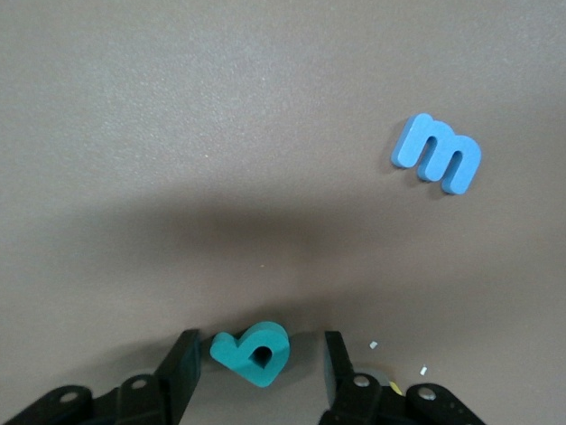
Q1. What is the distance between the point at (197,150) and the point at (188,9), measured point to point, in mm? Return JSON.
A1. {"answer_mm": 54}

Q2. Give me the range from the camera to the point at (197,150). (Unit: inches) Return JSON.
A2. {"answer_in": 5.6}

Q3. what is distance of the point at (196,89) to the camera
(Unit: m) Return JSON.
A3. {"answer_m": 0.140}

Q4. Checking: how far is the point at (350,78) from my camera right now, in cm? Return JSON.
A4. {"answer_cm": 14.8}

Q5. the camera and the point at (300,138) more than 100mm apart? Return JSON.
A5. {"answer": true}

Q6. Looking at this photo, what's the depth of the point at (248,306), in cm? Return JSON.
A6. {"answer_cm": 15.3}

